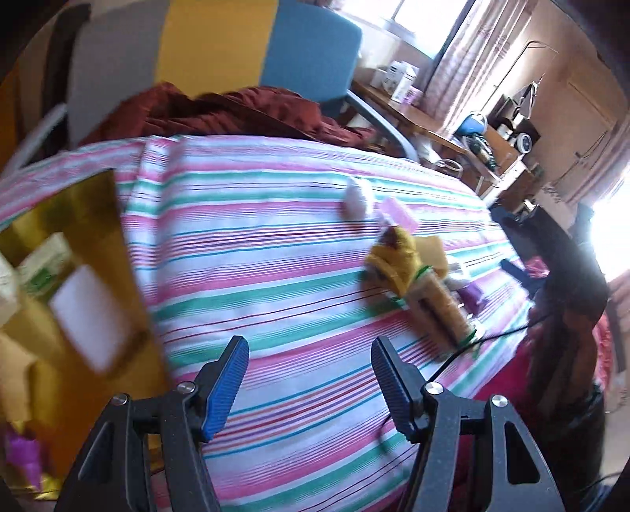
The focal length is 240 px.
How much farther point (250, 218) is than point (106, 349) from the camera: 14.1 cm.
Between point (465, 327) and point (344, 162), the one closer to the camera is point (465, 327).
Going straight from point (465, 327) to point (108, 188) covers 44.3 cm.
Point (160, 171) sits 27.5 cm from the camera.
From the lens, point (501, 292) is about 39.5 cm away.
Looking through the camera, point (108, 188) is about 18.6 cm away.
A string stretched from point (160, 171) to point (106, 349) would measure 25.6 cm.
